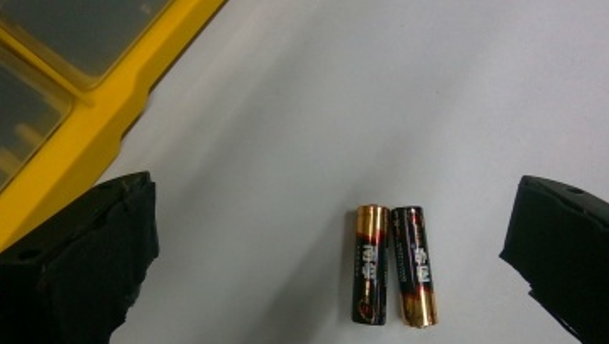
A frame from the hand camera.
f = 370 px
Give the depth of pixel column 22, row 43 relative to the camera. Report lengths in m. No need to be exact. 0.12 m.
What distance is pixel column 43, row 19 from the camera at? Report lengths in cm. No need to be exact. 12 cm.
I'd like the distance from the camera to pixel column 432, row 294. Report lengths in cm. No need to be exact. 15 cm.
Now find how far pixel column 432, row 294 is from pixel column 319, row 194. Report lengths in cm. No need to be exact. 6 cm.
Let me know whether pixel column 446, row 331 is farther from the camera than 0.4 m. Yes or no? No.
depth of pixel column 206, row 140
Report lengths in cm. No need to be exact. 18 cm.
